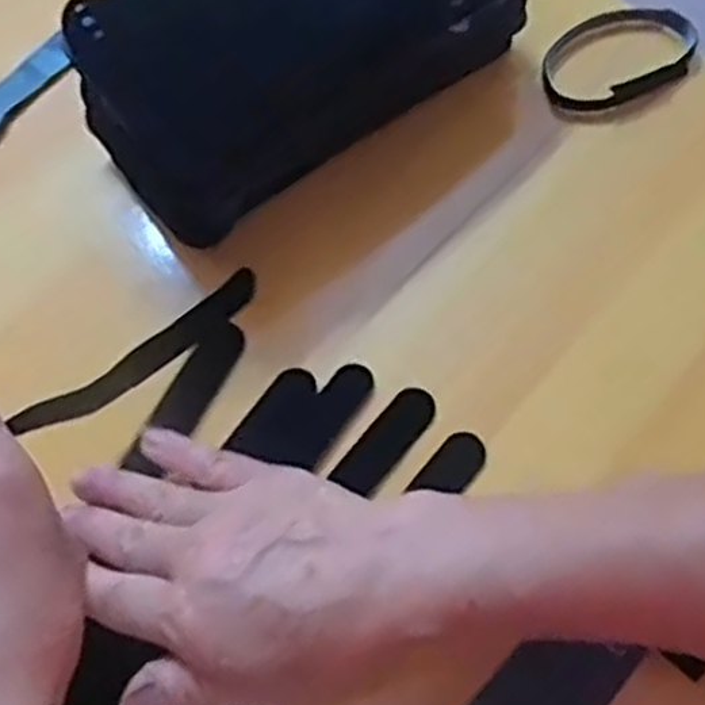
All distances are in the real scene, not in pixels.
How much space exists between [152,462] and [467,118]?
0.230 meters

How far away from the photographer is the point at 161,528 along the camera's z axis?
14.66 inches

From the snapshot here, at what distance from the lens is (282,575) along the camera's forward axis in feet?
1.060

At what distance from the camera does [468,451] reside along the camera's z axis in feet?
1.317

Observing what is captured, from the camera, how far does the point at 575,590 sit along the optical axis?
31.1 cm

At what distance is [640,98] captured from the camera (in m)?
0.459

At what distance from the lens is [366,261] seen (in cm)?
45.6

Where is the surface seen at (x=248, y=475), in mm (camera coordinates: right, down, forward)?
(-40, 48, 375)

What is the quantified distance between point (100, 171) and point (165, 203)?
55mm

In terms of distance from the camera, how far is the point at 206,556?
0.345 metres

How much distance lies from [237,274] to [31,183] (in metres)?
0.126

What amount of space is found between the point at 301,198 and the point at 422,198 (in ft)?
0.203

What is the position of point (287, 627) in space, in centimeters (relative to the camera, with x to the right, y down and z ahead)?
(-2.0, 9.0, 31.8)

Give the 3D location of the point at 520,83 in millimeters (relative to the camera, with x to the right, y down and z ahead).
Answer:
(87, -140, 472)

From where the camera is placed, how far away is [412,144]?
1.542ft

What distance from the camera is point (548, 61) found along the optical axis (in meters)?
0.465

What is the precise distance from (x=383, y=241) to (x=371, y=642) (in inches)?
8.31

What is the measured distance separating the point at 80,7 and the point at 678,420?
316mm
